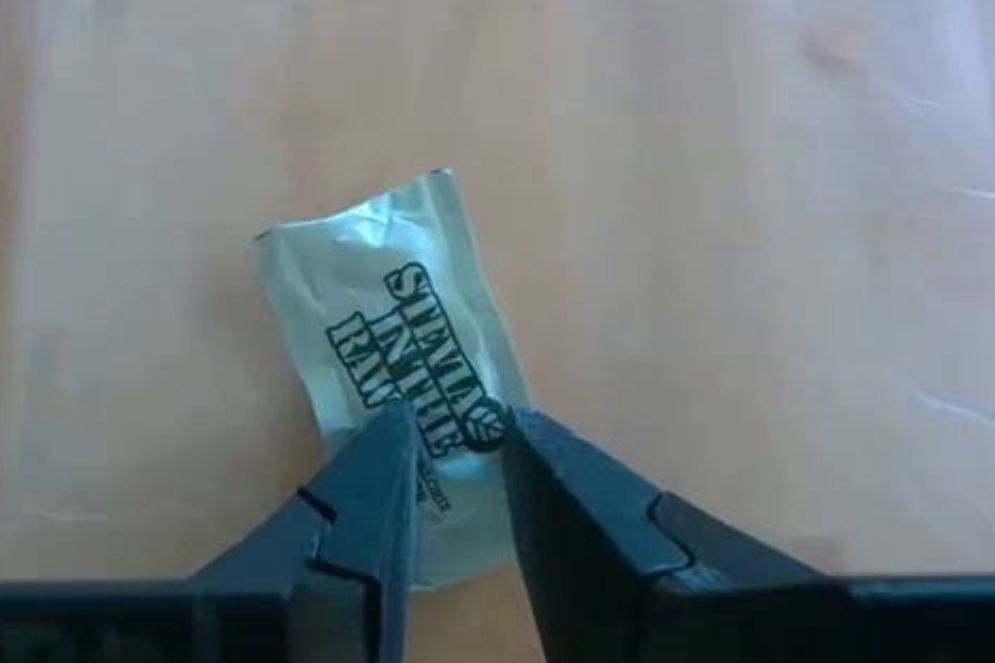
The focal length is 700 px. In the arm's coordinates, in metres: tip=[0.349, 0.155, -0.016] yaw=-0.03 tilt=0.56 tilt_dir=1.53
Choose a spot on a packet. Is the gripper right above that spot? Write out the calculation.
Packet: pixel (393, 325)
Spot straight below the gripper: (478, 443)
Error right in the picture ≈ -0.013 m
Error up in the picture ≈ 0.016 m
Picture right, in the arm's axes = (cos(yaw), sin(yaw)) = (cos(-0.03), sin(-0.03)) = (1.000, -0.030)
Picture up, in the arm's axes = (-sin(yaw), cos(yaw)) = (0.030, 1.000)
Move = error right × picture right + error up × picture up = -0.013 × (1.000, -0.030) + 0.016 × (0.030, 1.000) = (-0.013, 0.016) m
New position = tip + move = (0.349, 0.155) + (-0.013, 0.016) = (0.336, 0.171) m
Distance to move = √((-0.013)² + 0.016²) = 0.021 m
Lined up (within 0.02 m)? 0.021 ≥ 0.02, so no
